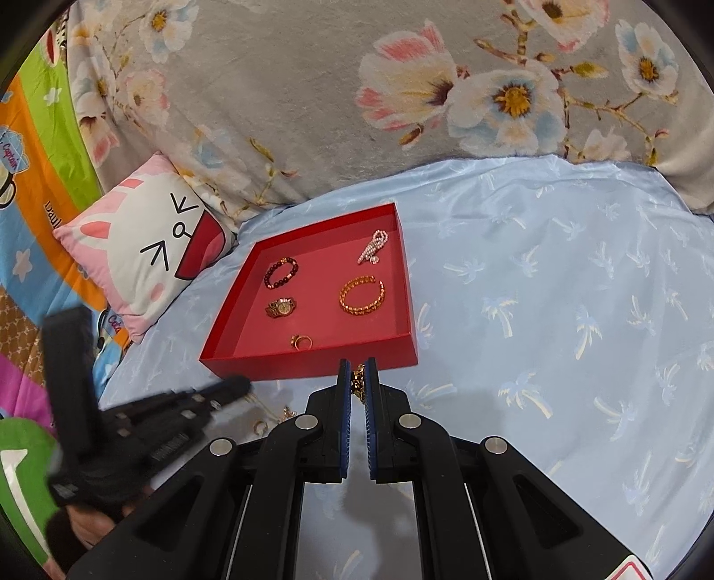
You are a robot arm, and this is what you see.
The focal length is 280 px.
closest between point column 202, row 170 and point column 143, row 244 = point column 143, row 244
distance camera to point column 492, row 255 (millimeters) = 315
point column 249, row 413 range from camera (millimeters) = 266
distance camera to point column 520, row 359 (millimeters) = 218
